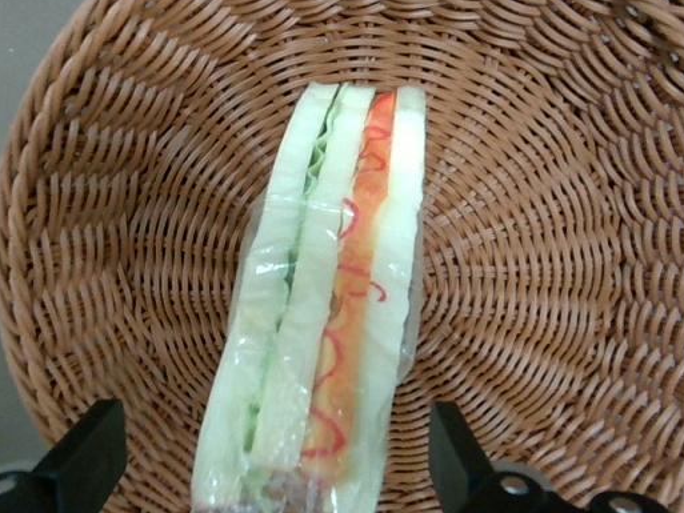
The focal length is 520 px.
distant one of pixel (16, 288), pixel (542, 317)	Pixel (542, 317)
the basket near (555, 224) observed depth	222 mm
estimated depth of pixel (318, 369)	136 mm
